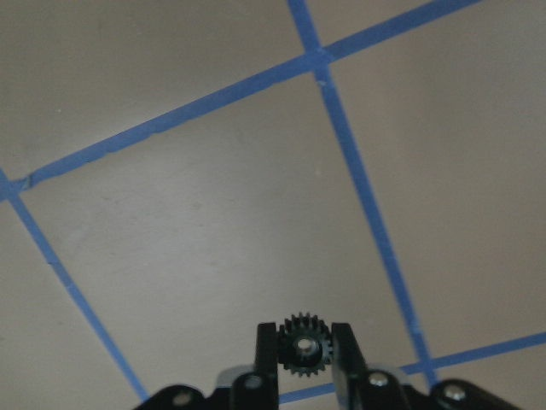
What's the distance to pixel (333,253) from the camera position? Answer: Somewhere near 0.28 m.
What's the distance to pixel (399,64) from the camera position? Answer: Somewhere near 0.23 m.
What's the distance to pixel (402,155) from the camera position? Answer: Somewhere near 0.25 m.
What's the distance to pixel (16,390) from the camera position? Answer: Somewhere near 0.36 m.
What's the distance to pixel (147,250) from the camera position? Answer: Somewhere near 0.29 m.
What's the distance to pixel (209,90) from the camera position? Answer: Somewhere near 0.24 m.
